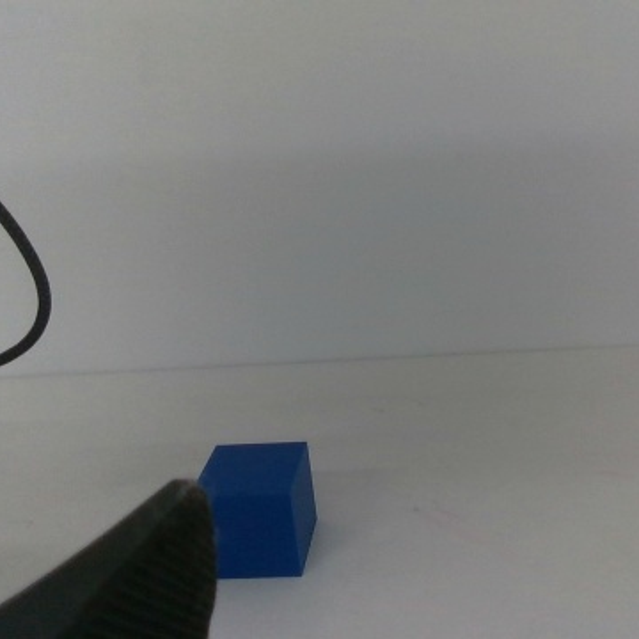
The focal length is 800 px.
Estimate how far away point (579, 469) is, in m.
0.492
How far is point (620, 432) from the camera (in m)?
0.532
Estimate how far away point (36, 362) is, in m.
0.694
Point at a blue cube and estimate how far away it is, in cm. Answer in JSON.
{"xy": [260, 508], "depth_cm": 39.3}
